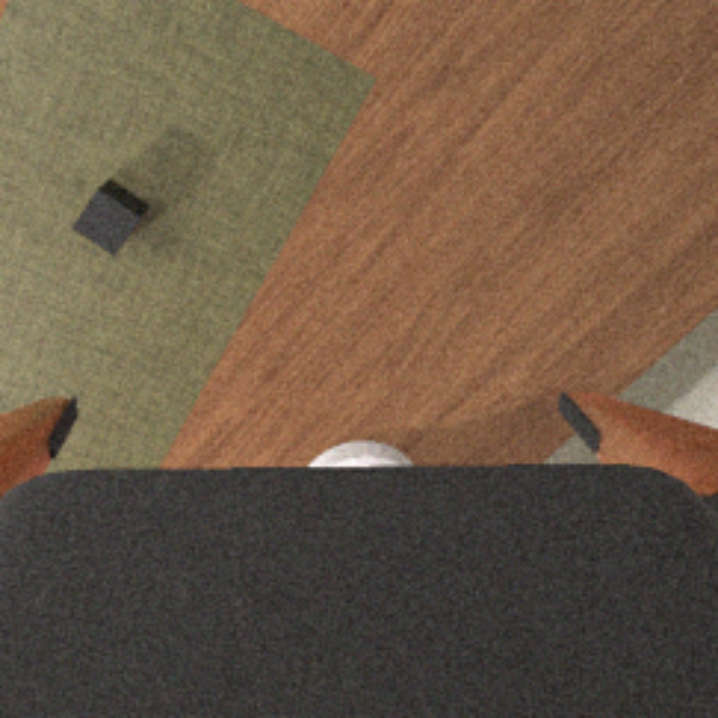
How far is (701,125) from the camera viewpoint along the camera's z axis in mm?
394

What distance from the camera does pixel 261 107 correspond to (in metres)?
0.348

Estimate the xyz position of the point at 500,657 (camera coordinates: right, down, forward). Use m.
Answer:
(0.012, 0.026, 0.065)

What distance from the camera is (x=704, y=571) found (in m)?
0.077

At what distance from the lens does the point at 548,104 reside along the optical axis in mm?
374

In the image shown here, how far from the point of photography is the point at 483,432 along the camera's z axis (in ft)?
1.585

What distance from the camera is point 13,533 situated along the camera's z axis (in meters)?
0.073

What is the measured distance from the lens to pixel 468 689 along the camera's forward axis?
0.062 meters

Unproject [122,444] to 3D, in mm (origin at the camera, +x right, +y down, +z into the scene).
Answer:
(-173, 57, 447)

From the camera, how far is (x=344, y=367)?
0.442 meters

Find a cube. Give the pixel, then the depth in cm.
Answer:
(110, 217), 33.7 cm
